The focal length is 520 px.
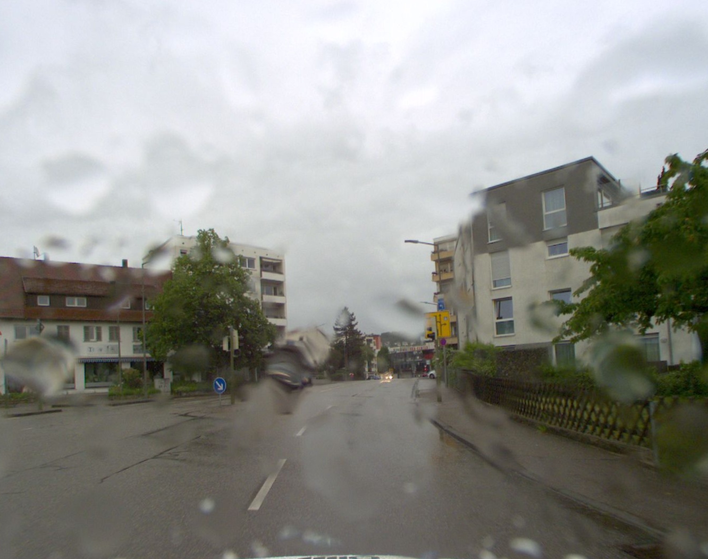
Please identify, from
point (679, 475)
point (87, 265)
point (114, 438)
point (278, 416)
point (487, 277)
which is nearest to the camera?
point (679, 475)

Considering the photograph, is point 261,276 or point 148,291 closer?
point 148,291

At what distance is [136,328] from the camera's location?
157ft

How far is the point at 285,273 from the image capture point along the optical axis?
6497 centimetres

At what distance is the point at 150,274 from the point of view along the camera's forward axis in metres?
54.1

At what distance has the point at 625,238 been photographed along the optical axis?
34.4 ft

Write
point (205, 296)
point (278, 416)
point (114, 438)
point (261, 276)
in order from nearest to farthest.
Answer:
point (114, 438), point (278, 416), point (205, 296), point (261, 276)

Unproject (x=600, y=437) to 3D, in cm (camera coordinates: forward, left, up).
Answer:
(784, -378, -241)

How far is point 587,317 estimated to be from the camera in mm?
11519

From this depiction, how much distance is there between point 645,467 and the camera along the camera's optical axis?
259 inches

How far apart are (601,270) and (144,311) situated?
152 feet

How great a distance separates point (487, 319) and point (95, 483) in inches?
1115

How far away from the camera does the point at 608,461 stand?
22.7 ft

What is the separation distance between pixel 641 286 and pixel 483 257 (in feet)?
72.6

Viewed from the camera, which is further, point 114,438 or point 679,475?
point 114,438

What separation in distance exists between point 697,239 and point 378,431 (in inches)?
276

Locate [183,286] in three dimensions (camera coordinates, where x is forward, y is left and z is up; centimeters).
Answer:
(3967, 1326, -61)

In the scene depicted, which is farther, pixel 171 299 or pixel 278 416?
pixel 171 299

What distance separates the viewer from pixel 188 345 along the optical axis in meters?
41.8

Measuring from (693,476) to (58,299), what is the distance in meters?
49.2

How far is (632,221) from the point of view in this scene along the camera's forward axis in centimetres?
1078

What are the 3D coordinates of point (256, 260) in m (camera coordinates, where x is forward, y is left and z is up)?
(62.25, 11.84, 1.99)

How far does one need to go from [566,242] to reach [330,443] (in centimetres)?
2424
